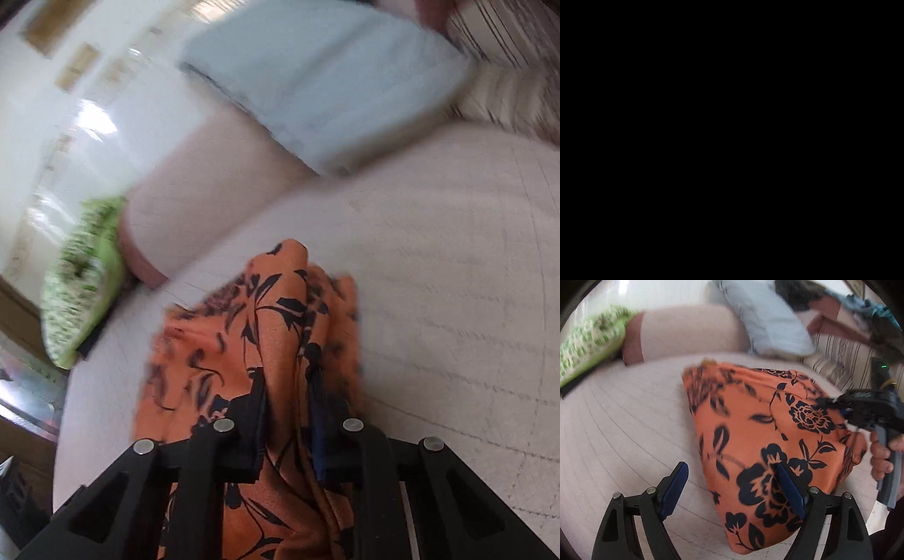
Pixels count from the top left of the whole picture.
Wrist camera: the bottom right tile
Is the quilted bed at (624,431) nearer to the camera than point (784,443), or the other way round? point (784,443)
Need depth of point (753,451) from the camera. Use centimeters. around 11.9cm
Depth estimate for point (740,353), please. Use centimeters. around 46.4cm
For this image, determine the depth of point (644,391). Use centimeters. around 24.2cm
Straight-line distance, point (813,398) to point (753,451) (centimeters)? around 17.4cm
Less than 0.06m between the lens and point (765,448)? no
